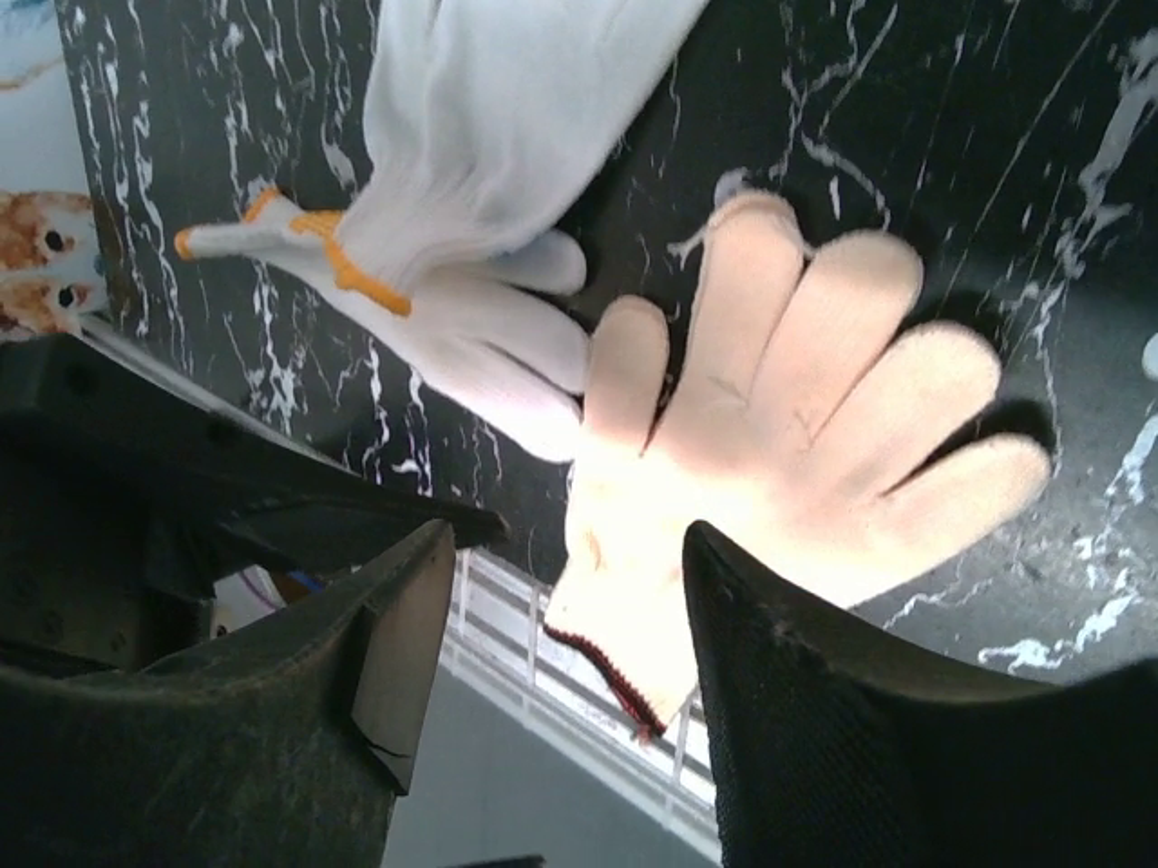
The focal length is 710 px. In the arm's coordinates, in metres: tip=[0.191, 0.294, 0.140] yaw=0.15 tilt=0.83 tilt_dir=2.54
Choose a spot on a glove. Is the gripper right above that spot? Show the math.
Glove: pixel (802, 425)
Where the gripper would land: (785, 415)
Error right in the picture ≈ 0.007 m
Error up in the picture ≈ -0.002 m
Picture right, in the arm's axes = (cos(yaw), sin(yaw)) = (cos(0.15), sin(0.15)) = (0.989, 0.149)
Picture up, in the arm's axes = (-sin(yaw), cos(yaw)) = (-0.149, 0.989)
Move = error right * picture right + error up * picture up = 0.007 * (0.989, 0.149) + (-0.002) * (-0.149, 0.989) = (0.007, -0.001) m
New position = tip + move = (0.191, 0.294) + (0.007, -0.001) = (0.198, 0.293) m
Distance to move = sqrt(0.007^2 + (-0.001)^2) = 0.007 m
Lined up (within 0.02 m)? 0.007 < 0.02, so yes
